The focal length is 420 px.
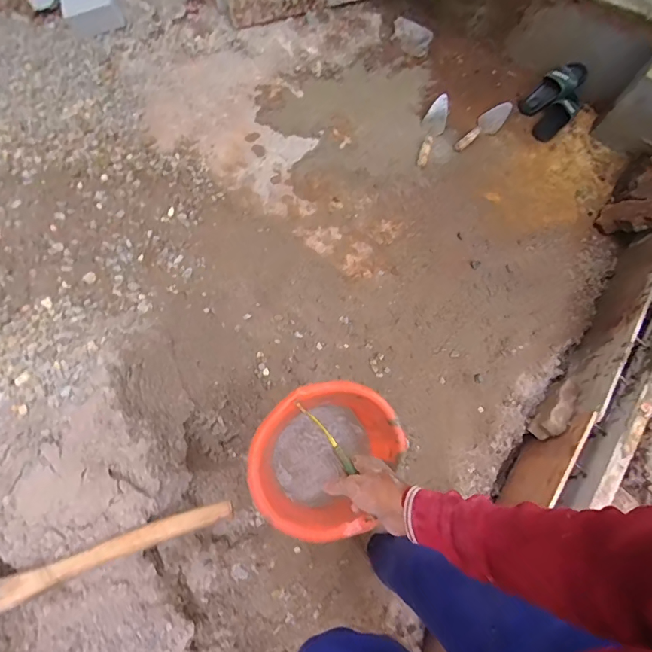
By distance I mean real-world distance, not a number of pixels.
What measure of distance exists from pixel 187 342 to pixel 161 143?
837 mm

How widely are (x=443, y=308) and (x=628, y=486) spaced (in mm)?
822

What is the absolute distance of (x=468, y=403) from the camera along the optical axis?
1.331 m

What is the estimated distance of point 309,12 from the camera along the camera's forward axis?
1750 millimetres

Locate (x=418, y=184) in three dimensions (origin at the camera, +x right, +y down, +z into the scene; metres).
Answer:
(0.354, -0.540, 1.599)

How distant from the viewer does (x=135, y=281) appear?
1213 mm

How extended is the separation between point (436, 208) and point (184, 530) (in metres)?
1.310

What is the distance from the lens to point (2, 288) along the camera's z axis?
3.978ft

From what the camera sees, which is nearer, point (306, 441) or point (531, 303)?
point (306, 441)

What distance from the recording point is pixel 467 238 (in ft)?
5.026

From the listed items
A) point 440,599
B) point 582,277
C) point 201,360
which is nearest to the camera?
point 440,599

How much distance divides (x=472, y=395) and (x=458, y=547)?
948 millimetres

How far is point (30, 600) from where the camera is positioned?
29.68 inches

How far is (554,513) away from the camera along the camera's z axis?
409 millimetres

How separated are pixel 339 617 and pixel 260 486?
639 millimetres

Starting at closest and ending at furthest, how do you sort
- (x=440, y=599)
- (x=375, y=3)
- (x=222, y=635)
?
1. (x=440, y=599)
2. (x=222, y=635)
3. (x=375, y=3)

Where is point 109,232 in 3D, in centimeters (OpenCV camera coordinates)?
(-63.9, -27.7, 124.1)

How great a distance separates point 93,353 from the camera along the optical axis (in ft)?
3.091

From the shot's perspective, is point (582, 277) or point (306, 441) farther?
point (582, 277)

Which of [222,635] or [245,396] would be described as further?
[245,396]

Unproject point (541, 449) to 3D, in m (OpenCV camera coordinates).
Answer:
(0.664, 0.381, 1.295)

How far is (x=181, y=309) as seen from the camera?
122.9 centimetres

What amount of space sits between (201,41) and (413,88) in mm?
874
